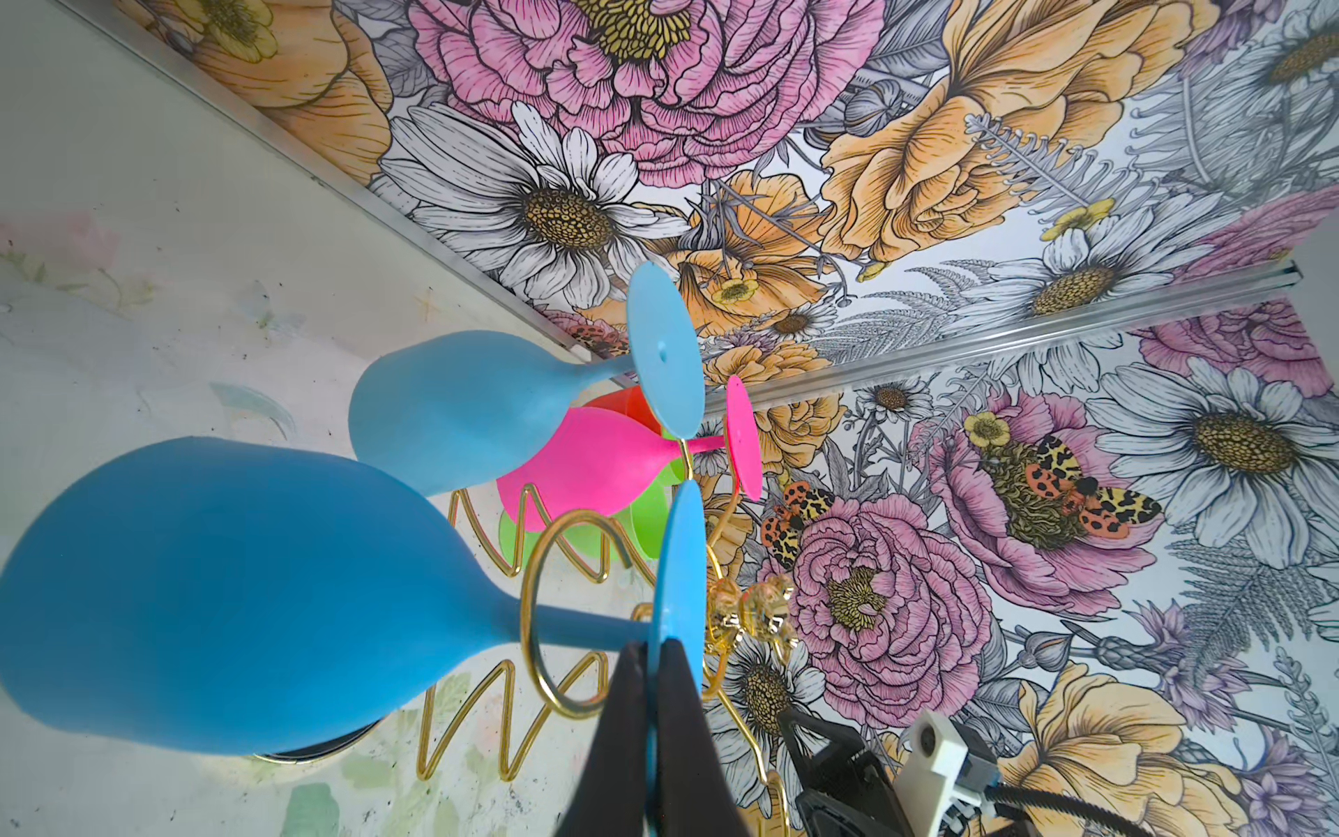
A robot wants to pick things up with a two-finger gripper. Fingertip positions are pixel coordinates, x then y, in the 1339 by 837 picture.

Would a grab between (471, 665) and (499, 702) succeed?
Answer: Yes

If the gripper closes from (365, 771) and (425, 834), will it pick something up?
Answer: No

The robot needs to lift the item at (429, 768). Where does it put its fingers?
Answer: [[444, 684], [490, 748]]

